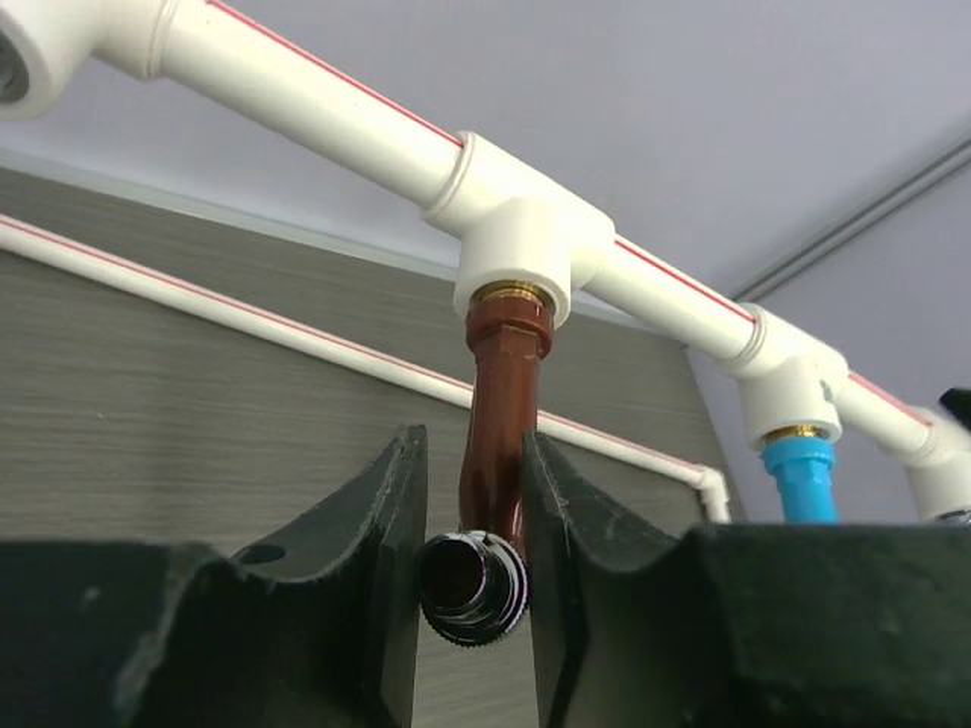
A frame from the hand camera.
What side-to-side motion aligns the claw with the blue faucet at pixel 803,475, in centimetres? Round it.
Right 13 centimetres
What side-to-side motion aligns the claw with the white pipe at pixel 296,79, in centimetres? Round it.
Left 5 centimetres
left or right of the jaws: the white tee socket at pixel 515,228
Right
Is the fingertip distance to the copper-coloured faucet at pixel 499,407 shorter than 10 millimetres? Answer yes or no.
No
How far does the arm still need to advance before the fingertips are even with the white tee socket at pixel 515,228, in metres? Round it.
0.07 metres
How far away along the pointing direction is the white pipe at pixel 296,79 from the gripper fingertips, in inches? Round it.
4 inches
